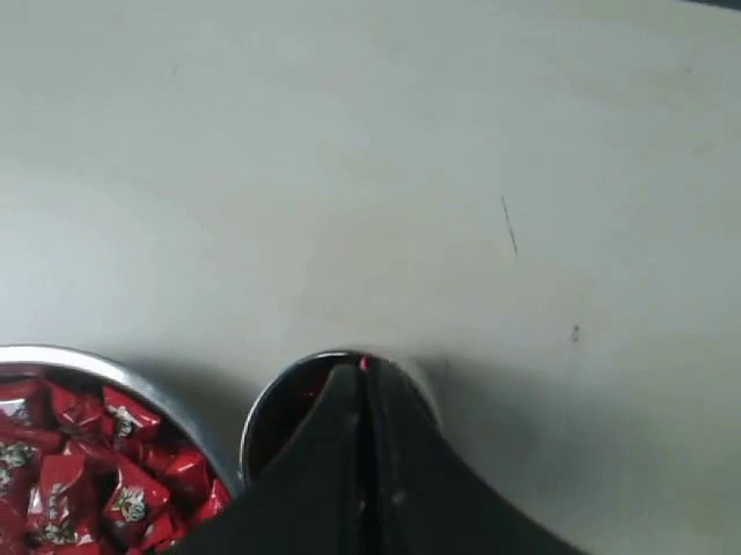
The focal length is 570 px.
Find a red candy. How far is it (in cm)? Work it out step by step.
Pixel: (137, 502)
Edges: (110, 523), (147, 475)
Size in the image = √((147 − 110)² + (523 − 475)²) = 61 px
Physical size ≈ 2.6 cm
Distance = focal length × physical size ÷ size in the image = 570 × 2.6 ÷ 61 = 24.3 cm
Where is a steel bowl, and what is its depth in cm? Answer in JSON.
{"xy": [19, 359], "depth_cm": 24.3}
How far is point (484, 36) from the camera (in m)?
0.290
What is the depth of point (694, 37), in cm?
27.7
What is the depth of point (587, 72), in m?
0.280
